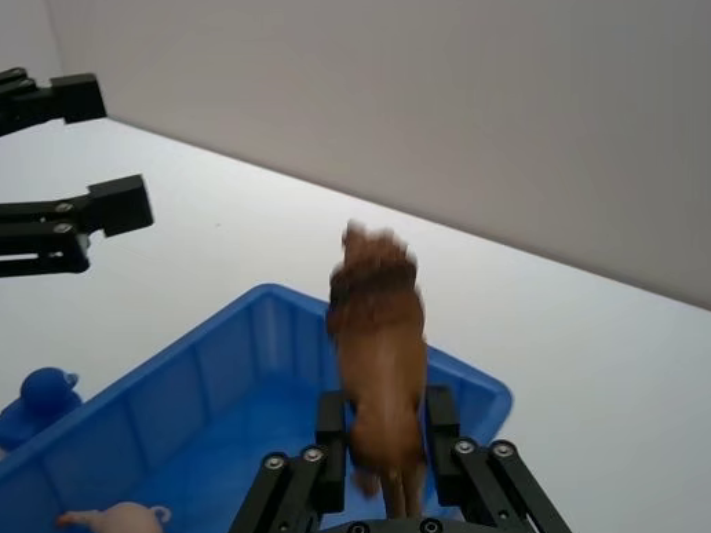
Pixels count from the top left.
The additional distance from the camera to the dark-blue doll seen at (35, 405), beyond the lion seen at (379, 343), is 0.153 metres.
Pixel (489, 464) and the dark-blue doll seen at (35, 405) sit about 0.289 metres from each other.
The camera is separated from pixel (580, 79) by 0.445 metres.
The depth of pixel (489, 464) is 0.141 metres.
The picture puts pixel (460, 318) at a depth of 0.447 metres.
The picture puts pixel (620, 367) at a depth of 0.403 metres.
